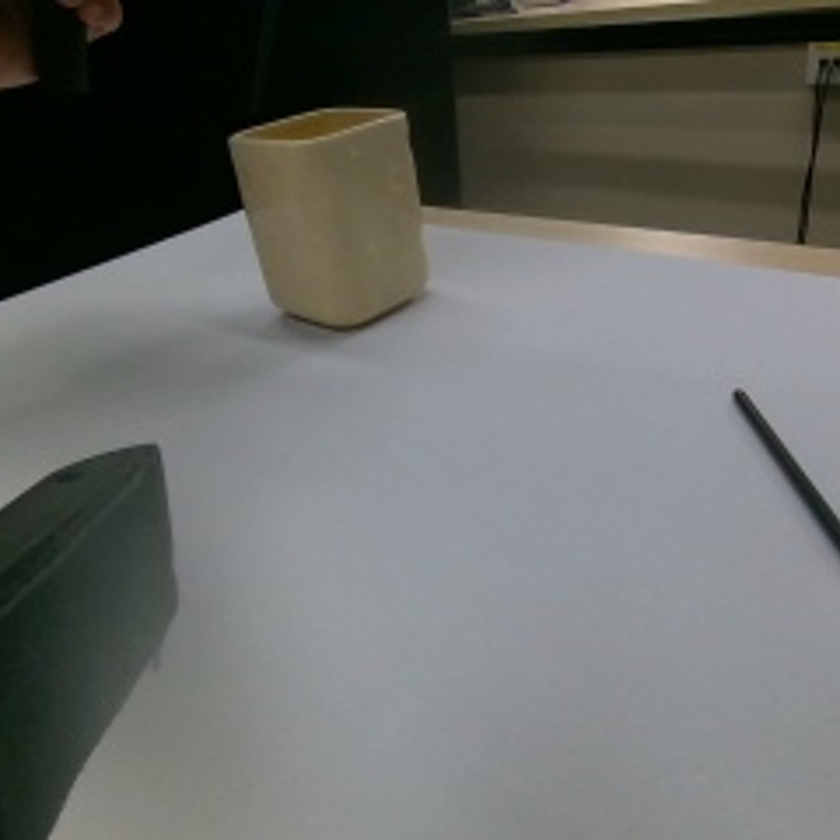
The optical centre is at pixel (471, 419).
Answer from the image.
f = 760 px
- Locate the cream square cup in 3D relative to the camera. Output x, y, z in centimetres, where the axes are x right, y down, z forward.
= (-7.5, -13.2, 39.7)
